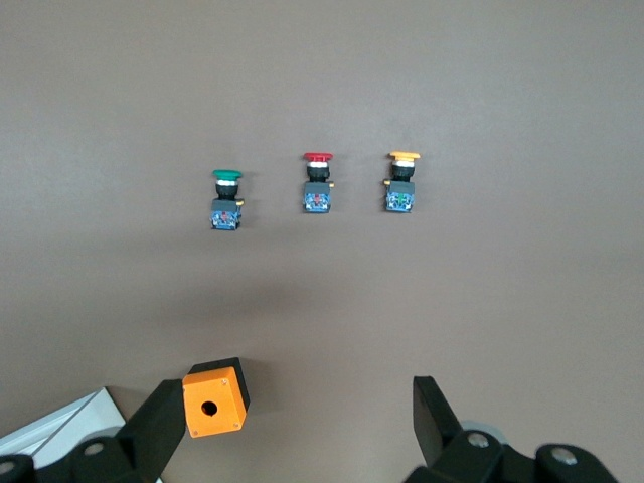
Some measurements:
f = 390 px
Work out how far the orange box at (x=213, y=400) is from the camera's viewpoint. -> About 20.4 in
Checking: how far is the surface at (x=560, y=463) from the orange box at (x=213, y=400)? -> About 19.6 in
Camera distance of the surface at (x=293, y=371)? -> About 22.7 in
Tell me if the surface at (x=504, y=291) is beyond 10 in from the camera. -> Yes
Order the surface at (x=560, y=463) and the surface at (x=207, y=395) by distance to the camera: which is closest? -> The surface at (x=560, y=463)
